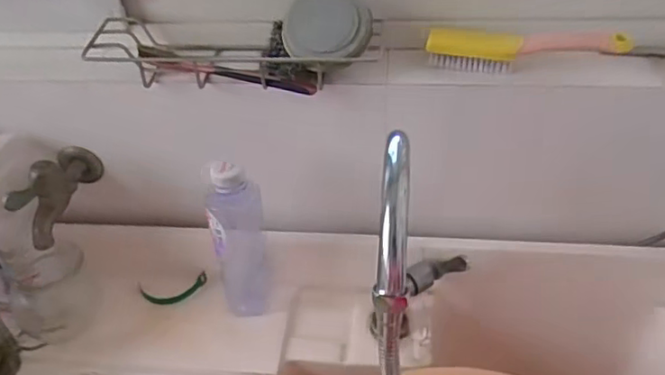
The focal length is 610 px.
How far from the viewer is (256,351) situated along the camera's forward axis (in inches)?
25.46

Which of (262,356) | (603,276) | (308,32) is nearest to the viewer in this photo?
(308,32)

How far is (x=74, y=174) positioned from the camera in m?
0.680

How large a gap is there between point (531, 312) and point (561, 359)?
64 millimetres

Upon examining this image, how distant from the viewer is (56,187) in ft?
2.049

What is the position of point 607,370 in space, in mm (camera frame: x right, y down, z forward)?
(317, 210, 707)

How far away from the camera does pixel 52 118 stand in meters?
0.696

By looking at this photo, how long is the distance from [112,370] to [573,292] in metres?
0.519

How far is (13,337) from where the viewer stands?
0.650 m

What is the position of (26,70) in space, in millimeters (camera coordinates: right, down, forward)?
(-340, -130, 683)

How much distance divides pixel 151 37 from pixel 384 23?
0.248 meters

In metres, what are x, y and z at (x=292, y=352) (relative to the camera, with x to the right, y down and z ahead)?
(-0.042, 0.174, 0.644)

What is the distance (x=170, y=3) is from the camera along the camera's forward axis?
2.176 ft

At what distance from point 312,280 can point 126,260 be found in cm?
22.3

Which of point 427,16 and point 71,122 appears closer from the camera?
point 427,16

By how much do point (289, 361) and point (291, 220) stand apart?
0.481ft

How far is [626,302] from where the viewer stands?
698 mm

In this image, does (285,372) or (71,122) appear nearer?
(285,372)

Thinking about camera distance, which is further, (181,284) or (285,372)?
(181,284)

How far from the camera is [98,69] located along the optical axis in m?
0.677

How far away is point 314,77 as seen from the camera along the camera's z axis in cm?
58.1

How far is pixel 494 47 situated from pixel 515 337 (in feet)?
1.155

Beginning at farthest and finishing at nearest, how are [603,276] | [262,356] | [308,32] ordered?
[603,276] > [262,356] > [308,32]
